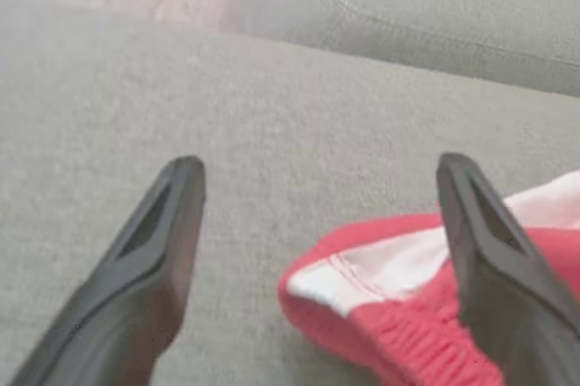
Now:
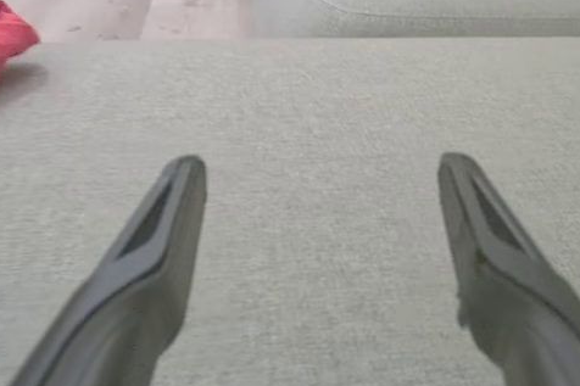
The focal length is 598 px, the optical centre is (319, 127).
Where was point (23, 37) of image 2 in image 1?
out of view
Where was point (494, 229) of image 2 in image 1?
on the gripper
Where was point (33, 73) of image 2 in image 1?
out of view
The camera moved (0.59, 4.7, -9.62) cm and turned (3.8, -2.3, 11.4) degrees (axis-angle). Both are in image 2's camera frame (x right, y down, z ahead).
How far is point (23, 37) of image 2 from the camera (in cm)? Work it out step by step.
Match in image 1: out of view, so can't triangulate
Depth by eye ≈ 33.1 cm
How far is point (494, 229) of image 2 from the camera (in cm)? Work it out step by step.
Match in image 1: it moves with the camera, so can't triangulate
Depth by eye ≈ 9.0 cm
